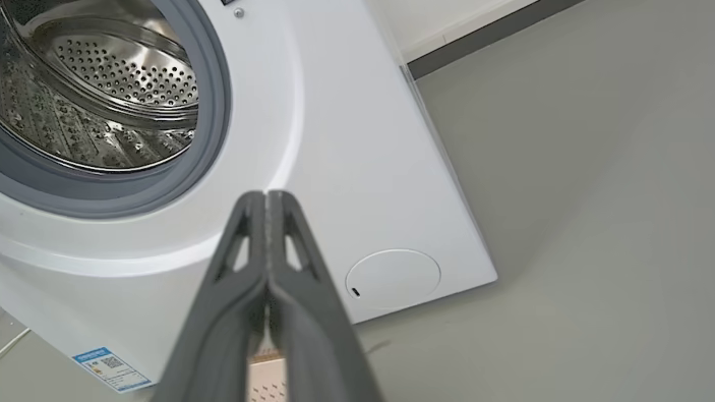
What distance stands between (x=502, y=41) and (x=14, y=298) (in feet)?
3.347

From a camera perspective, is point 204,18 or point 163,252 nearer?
point 204,18

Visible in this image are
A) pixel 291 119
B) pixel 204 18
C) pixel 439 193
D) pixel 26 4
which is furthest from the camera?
pixel 26 4

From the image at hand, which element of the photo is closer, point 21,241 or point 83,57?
point 21,241

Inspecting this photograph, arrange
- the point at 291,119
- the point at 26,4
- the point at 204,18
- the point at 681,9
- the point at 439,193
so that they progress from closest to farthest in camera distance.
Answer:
1. the point at 204,18
2. the point at 291,119
3. the point at 439,193
4. the point at 26,4
5. the point at 681,9

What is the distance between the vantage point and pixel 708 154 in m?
0.715

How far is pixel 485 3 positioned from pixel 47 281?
94.9cm

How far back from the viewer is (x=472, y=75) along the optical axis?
1062 millimetres

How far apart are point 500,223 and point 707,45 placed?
0.427 m

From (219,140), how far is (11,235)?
31.5 centimetres

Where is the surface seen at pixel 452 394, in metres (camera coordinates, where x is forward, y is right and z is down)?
(0.623, 0.106, 0.224)

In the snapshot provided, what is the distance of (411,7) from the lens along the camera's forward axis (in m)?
1.047

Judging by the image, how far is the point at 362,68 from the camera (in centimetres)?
45.8

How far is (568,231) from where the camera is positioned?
719 millimetres

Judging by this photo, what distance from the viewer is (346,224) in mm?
579

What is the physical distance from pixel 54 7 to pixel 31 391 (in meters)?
0.770

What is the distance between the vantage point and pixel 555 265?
692 mm

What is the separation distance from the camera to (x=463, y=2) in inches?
41.36

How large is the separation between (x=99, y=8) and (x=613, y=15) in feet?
3.036

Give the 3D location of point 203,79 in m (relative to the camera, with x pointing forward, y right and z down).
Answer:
(0.463, -0.148, -0.118)

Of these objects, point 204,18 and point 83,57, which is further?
point 83,57

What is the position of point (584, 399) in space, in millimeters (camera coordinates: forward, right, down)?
(567, 226, 201)

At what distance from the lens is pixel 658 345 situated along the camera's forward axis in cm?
57.7
